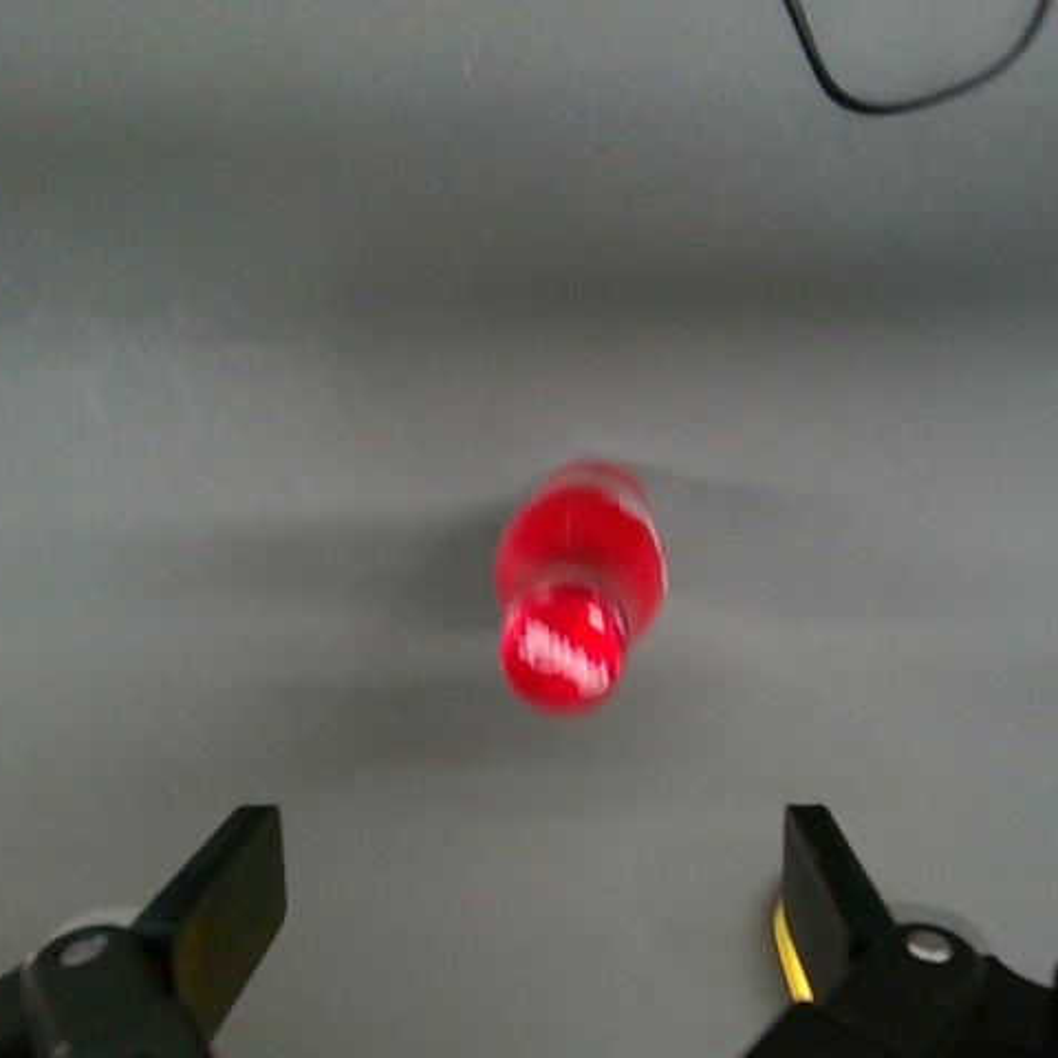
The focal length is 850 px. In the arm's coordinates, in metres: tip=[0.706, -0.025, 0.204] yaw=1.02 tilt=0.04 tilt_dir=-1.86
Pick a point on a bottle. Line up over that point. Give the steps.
Bottle: pixel (563, 578)
Where the gripper would land: (574, 590)
Offset right in the image ≈ 0.006 m
Offset up in the image ≈ 0.038 m
Image right, in the arm's axes = (cos(yaw), sin(yaw)) = (cos(1.02), sin(1.02)) = (0.523, 0.852)
Image up, in the arm's axes = (-sin(yaw), cos(yaw)) = (-0.852, 0.523)
Move = offset right * image right + offset up * image up = 0.006 * (0.523, 0.852) + 0.038 * (-0.852, 0.523) = (-0.029, 0.025) m
Target = tip + move = (0.706, -0.025) + (-0.029, 0.025) = (0.677, 0.000) m
Distance to move = sqrt((-0.029)^2 + 0.025^2) = 0.038 m
Lined up to begin with (within 0.02 m)? 0.038 >= 0.02, so no
